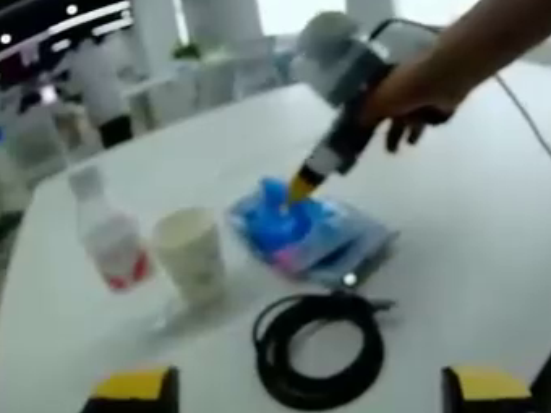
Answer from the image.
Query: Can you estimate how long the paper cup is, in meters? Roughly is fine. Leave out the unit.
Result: 0.10
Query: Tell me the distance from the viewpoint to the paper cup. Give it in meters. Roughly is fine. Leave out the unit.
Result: 0.30
